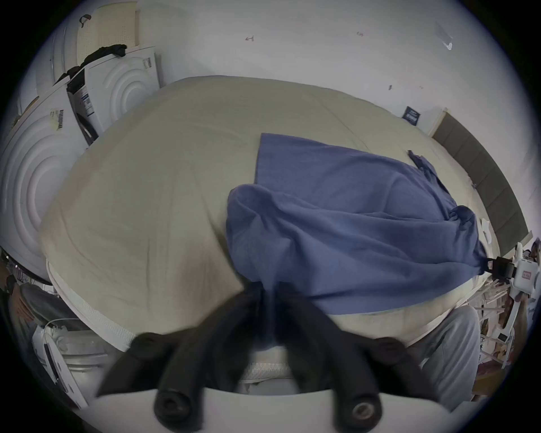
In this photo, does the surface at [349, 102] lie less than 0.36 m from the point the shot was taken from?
no
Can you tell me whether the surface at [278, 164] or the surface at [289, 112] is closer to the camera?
Pretty sure it's the surface at [278, 164].
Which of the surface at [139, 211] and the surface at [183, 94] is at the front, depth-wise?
I'd say the surface at [139, 211].
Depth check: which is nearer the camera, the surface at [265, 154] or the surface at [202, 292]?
The surface at [202, 292], I think.
